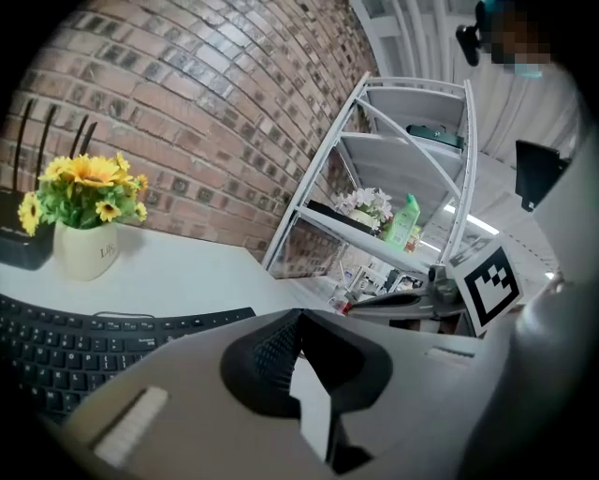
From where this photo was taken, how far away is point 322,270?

approximately 130.8 cm

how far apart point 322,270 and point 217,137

approximately 123.7 cm

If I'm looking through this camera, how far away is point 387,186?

approximately 79.6 cm

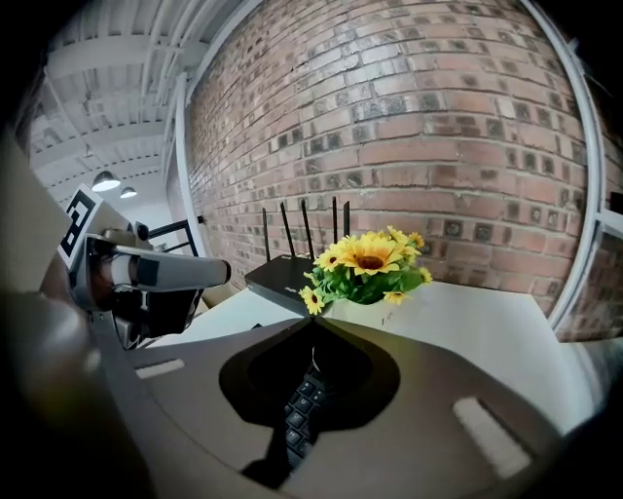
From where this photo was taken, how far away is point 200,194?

approximately 121.5 cm

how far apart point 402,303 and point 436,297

approximately 9.0 cm

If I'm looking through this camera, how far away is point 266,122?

approximately 48.0 cm

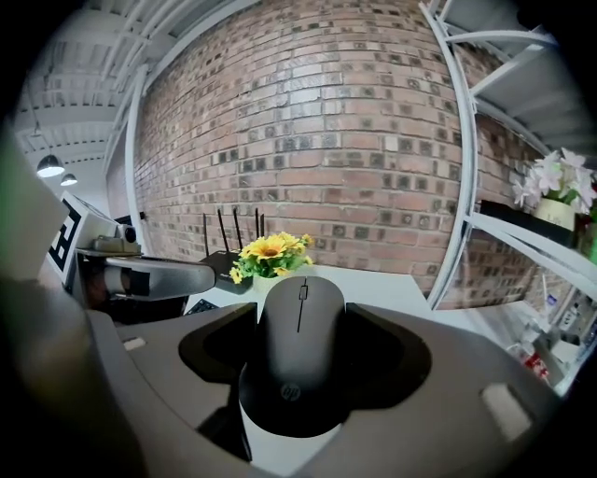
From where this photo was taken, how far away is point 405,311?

approximately 29.7 cm

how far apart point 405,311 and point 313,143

approximately 57.8 cm

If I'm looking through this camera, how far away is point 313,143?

approximately 42.4 cm

